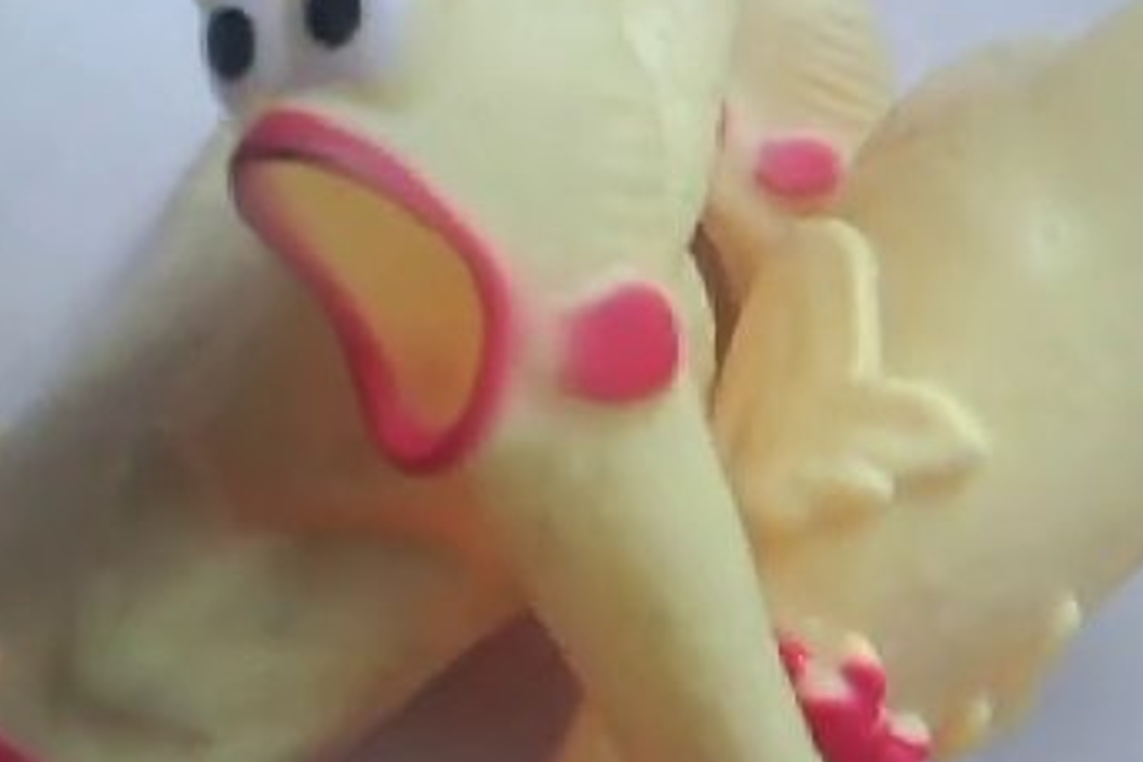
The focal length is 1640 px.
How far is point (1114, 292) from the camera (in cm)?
22.7
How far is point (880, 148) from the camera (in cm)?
25.1
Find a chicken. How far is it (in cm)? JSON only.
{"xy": [158, 596], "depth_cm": 17.5}
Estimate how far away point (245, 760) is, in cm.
18.1
